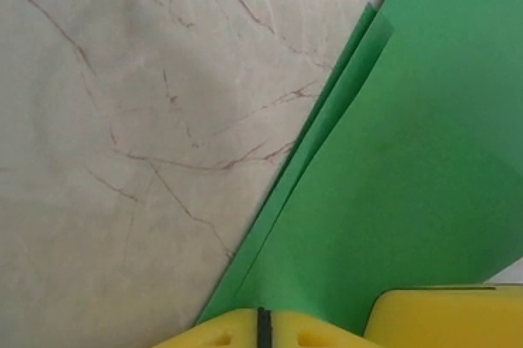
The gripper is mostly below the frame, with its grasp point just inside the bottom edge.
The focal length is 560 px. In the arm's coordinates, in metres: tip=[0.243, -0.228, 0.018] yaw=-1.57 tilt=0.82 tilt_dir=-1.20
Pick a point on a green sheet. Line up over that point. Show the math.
Green sheet: pixel (424, 177)
Where the gripper would land: (250, 335)
Gap right in the image ≈ 0.050 m
Gap up in the image ≈ 0.019 m
Image right, in the arm's axes = (cos(yaw), sin(yaw)) = (cos(-1.57), sin(-1.57)) = (0.001, -1.000)
Image up, in the arm's axes = (-sin(yaw), cos(yaw)) = (1.000, 0.001)
Move = gap right × image right + gap up × image up = 0.050 × (0.001, -1.000) + 0.019 × (1.000, 0.001) = (0.019, -0.050) m
Goal = tip + move = (0.243, -0.228) + (0.019, -0.050) = (0.262, -0.278) m
Length of the move = √(0.019² + (-0.050)²) = 0.053 m
Lined up before the move (within 0.02 m)? 0.053 ≥ 0.02, so no
